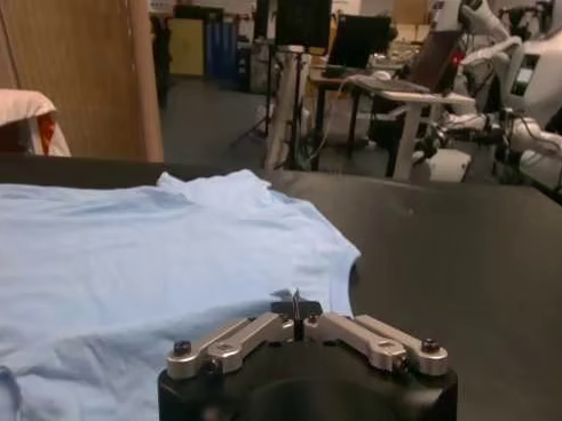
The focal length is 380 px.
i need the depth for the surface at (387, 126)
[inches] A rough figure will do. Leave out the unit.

153

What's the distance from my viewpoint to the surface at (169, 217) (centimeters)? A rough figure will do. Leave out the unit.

45

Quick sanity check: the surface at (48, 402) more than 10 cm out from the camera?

Yes

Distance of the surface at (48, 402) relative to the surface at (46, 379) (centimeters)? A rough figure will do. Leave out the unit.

2

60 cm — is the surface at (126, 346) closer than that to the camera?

Yes

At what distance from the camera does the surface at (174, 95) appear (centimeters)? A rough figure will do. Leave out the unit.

557

